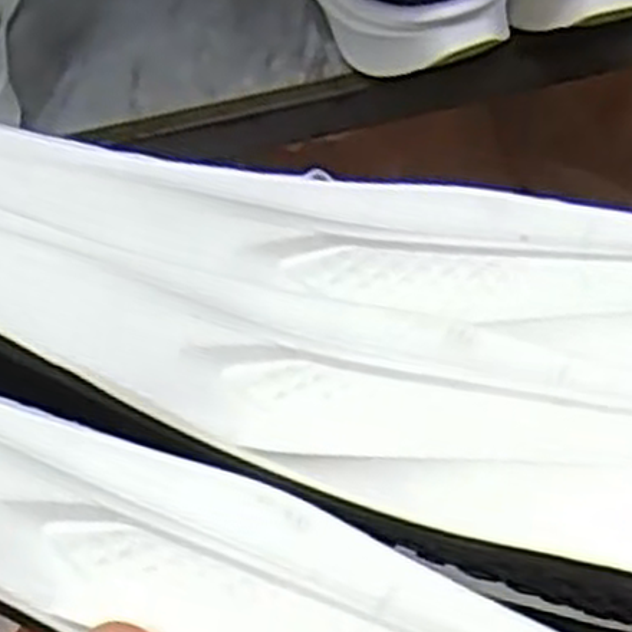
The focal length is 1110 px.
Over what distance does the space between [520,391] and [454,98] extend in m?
0.436

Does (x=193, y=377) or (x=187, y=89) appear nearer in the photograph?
(x=193, y=377)

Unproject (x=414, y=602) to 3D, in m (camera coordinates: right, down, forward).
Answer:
(0.019, 0.054, 0.209)

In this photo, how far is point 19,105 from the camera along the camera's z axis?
2.073 feet

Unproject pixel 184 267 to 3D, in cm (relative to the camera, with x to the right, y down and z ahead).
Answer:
(-3.0, -1.1, 25.7)

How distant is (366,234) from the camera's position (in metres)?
0.271

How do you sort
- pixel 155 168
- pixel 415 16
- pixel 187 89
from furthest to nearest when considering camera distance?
1. pixel 187 89
2. pixel 415 16
3. pixel 155 168

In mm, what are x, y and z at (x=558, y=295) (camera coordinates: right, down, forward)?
(56, -5, 255)

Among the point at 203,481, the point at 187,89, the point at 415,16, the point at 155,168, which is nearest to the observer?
the point at 203,481

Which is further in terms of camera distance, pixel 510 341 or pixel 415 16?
pixel 415 16

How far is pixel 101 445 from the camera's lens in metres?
0.236

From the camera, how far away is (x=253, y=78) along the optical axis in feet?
2.070

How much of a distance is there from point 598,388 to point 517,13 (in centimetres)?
41.6

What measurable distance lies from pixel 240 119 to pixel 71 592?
0.443 meters

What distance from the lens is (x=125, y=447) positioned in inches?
9.33

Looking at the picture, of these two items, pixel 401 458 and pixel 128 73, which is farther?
pixel 128 73

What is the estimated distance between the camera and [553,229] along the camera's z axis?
0.261 metres

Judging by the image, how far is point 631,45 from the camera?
64.8 centimetres

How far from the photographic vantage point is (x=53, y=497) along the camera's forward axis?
234mm

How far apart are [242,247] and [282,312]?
0.076ft

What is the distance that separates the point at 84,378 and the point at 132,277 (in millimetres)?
25

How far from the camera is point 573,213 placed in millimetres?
260
